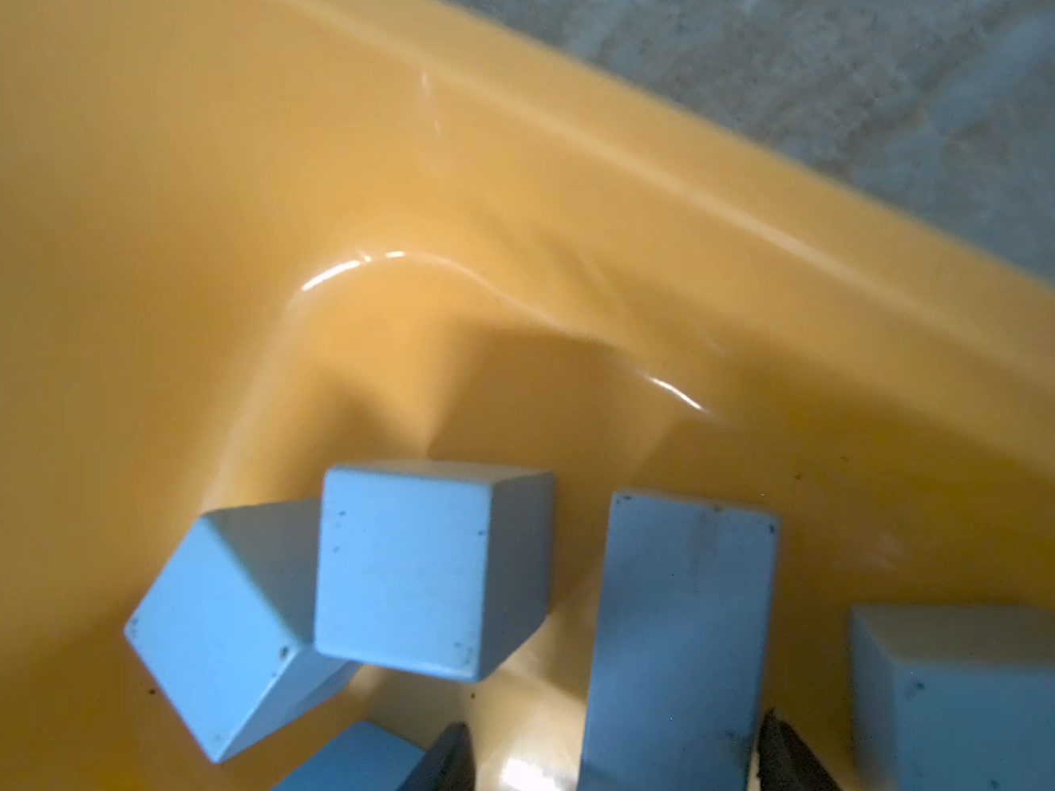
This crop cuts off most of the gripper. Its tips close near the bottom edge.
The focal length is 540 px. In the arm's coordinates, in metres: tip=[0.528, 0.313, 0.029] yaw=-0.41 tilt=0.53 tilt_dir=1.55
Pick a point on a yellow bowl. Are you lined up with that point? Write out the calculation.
Yellow bowl: at (73, 306)
Spot straight below the gripper: (608, 753)
Gap right in the image ~ -0.094 m
Gap up in the image ~ 0.074 m
Image right, in the arm's axes = (cos(yaw), sin(yaw)) = (cos(-0.41), sin(-0.41)) = (0.917, -0.399)
Image up, in the arm's axes = (-sin(yaw), cos(yaw)) = (0.399, 0.917)
Move = gap right * image right + gap up * image up = -0.094 * (0.917, -0.399) + 0.074 * (0.399, 0.917) = (-0.057, 0.105) m
Goal = tip + move = (0.528, 0.313) + (-0.057, 0.105) = (0.471, 0.418) m
Distance to move = sqrt((-0.057)**2 + 0.105**2) = 0.119 m
Lined up (within 0.02 m)? 0.119 >= 0.02, so no
